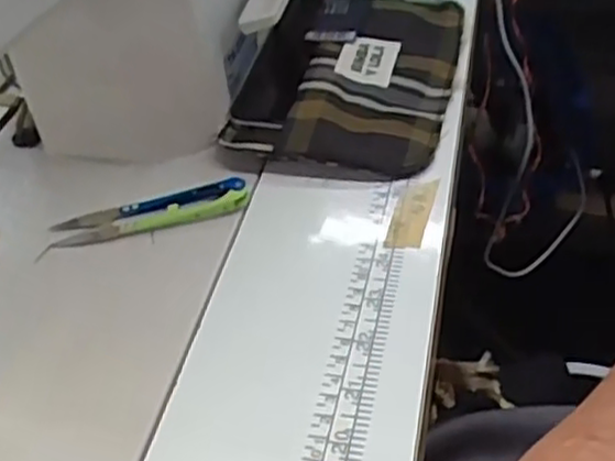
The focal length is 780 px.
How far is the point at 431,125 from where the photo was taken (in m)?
0.45

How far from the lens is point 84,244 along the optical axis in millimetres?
409

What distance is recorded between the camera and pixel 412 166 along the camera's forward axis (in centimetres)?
42.2

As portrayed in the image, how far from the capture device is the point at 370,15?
518 mm

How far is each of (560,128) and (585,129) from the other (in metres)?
0.06

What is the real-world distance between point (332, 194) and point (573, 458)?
0.797 feet

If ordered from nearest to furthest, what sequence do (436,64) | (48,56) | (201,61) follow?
(48,56) → (201,61) → (436,64)

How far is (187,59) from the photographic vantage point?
0.42m

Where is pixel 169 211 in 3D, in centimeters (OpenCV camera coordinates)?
(-7.2, -1.0, 41.4)

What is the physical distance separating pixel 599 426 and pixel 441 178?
218mm

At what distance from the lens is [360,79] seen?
47.1 cm

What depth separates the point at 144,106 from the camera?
422 millimetres

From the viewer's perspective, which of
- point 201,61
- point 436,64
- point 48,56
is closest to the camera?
point 48,56

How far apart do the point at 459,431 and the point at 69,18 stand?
0.33 meters

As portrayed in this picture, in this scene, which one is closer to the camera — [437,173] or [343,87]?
[437,173]

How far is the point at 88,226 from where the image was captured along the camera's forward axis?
16.47 inches

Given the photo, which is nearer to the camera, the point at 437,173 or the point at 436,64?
the point at 437,173

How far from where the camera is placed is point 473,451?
0.49m

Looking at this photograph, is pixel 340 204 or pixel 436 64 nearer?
pixel 340 204

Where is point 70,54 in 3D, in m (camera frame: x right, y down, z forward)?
(-0.116, -0.087, 0.386)

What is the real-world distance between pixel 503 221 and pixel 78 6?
0.51m

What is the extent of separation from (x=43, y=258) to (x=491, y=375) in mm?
294

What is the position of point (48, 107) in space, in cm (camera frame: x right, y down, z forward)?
(-14.1, -6.8, 43.2)
